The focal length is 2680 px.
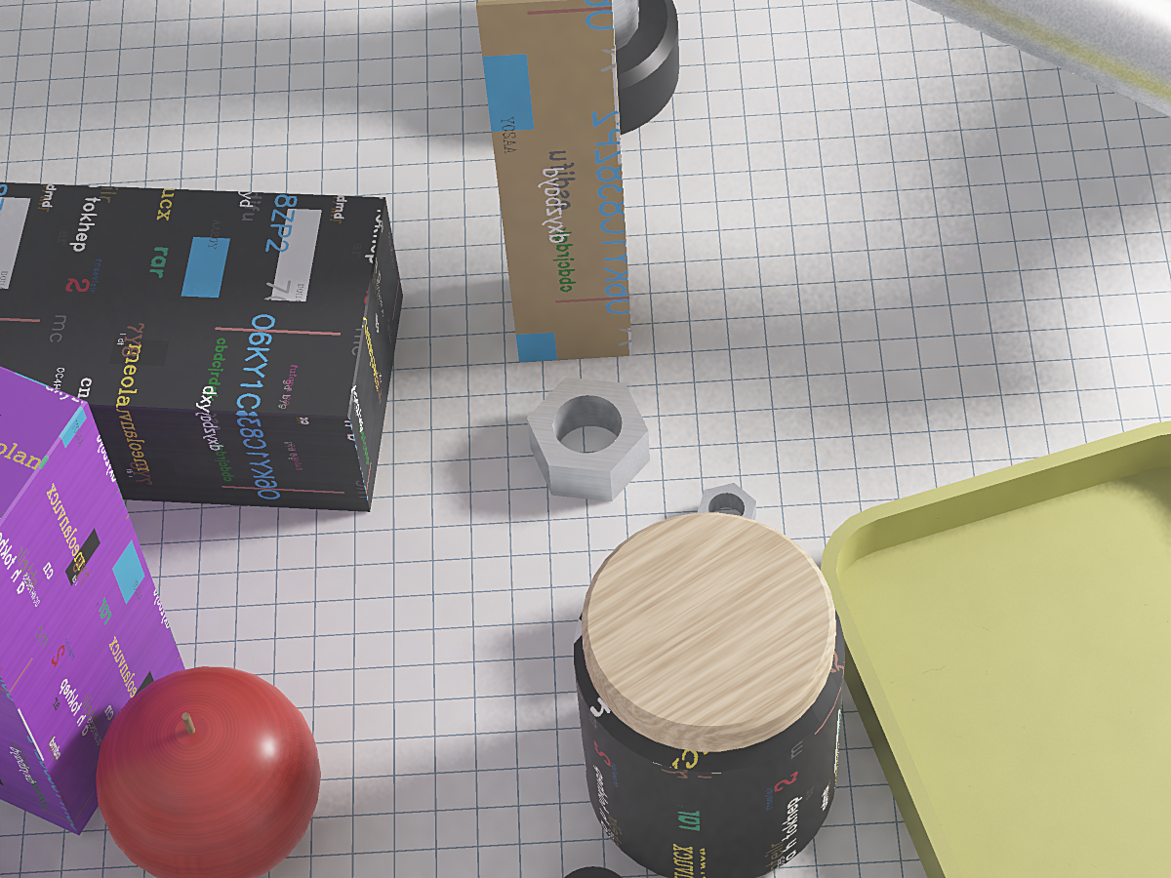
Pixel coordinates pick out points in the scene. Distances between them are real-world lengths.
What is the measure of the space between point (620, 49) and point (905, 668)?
277mm

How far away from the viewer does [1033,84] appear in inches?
42.02

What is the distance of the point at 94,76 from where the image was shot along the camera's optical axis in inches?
43.04

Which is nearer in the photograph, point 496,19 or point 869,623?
point 496,19

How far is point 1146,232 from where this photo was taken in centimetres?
102.5

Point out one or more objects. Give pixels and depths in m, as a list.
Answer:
- jar (709, 697): 0.801 m

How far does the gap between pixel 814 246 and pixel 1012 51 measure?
127 millimetres

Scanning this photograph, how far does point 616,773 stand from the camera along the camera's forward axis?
33.02 inches

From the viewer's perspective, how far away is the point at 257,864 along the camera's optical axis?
862 mm

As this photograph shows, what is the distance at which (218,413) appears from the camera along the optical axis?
3.034 ft

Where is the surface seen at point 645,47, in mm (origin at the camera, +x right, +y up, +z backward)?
(23, 152, -1042)

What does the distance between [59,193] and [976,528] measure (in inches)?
13.96

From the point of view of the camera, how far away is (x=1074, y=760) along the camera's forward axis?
902 mm

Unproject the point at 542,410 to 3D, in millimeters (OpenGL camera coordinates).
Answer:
(-16, 10, -969)

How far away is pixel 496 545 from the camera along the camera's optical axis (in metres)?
0.962

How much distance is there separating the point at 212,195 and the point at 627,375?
0.167 meters

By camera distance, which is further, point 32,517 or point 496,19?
point 496,19

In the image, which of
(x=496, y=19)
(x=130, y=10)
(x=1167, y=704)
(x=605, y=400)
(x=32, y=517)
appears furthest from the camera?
(x=130, y=10)
